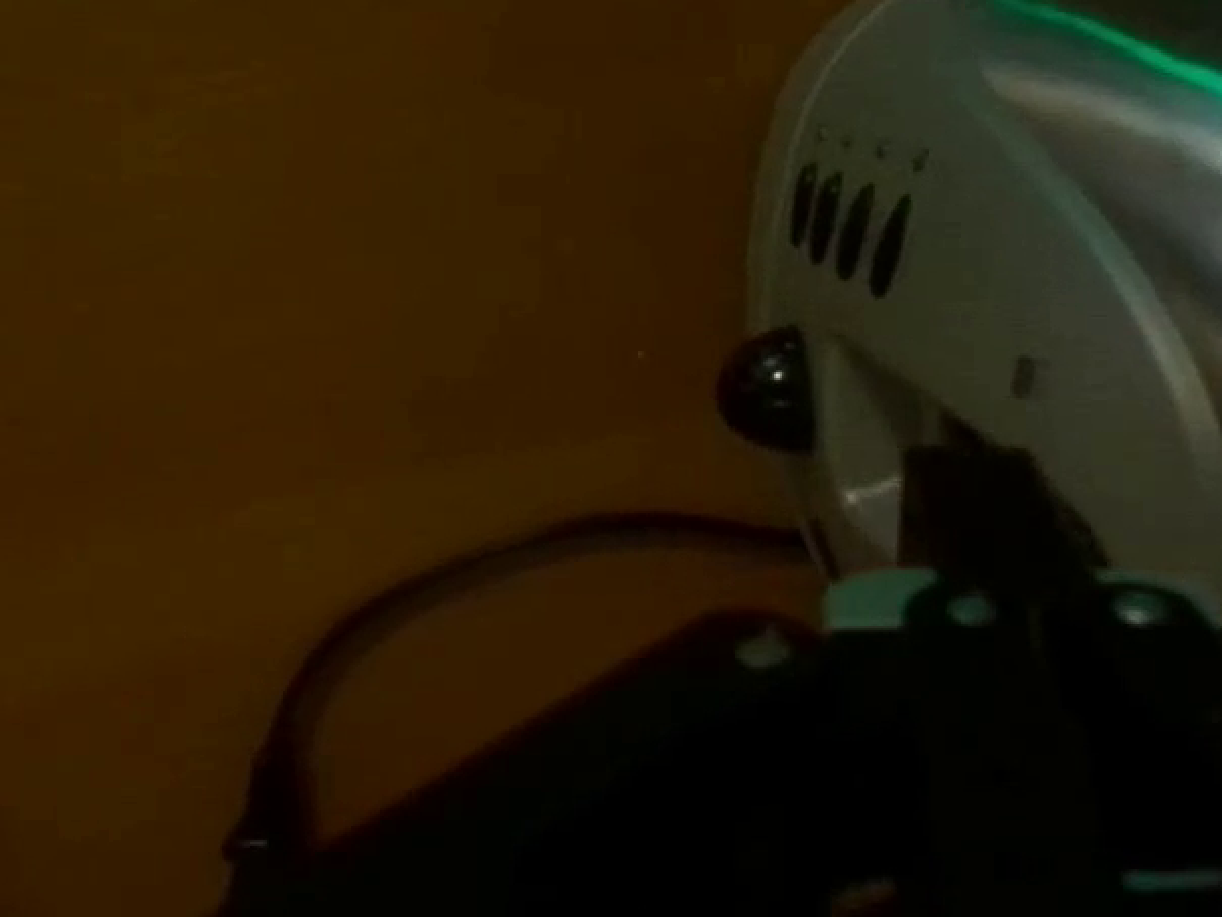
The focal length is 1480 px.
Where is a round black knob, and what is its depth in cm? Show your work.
Location: (768, 390)
Edges: (765, 332), (765, 447)
Span in the image = 447 − 332 = 115 px
Real span ≈ 2.2 cm
Distance = focal length × real span ÷ span in the image = 1480 × 2.2 ÷ 115 = 28.3 cm
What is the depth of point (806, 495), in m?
0.30
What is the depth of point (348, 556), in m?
0.35
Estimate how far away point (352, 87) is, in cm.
32.2
